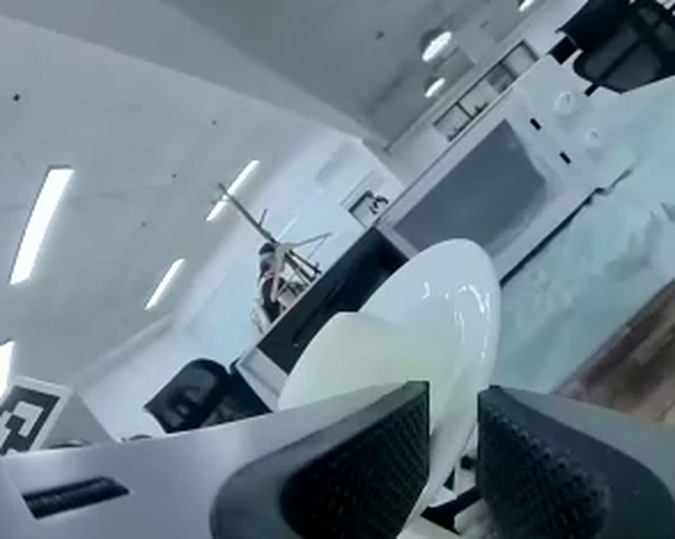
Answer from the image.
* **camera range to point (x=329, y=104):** 3.184 meters
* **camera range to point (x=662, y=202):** 0.312 meters
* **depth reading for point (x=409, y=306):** 0.163 meters
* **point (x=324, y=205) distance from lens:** 5.174 meters
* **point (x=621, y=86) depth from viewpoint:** 0.798 meters
